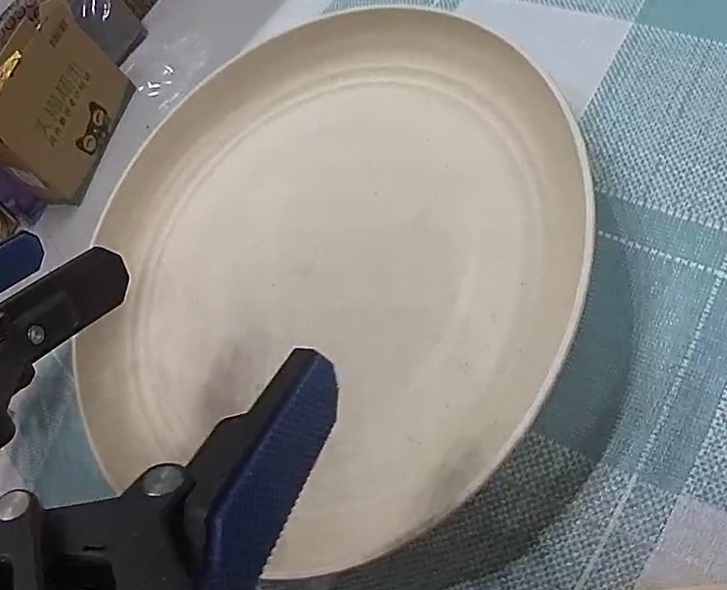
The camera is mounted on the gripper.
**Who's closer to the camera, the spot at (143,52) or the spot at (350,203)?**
Should be the spot at (350,203).

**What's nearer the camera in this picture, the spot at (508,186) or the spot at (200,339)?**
It looks like the spot at (508,186) is nearer.

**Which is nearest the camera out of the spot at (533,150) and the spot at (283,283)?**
Should be the spot at (533,150).

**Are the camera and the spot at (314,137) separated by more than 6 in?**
yes

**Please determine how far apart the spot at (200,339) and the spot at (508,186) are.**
Roughly 4.9 in in a straight line.

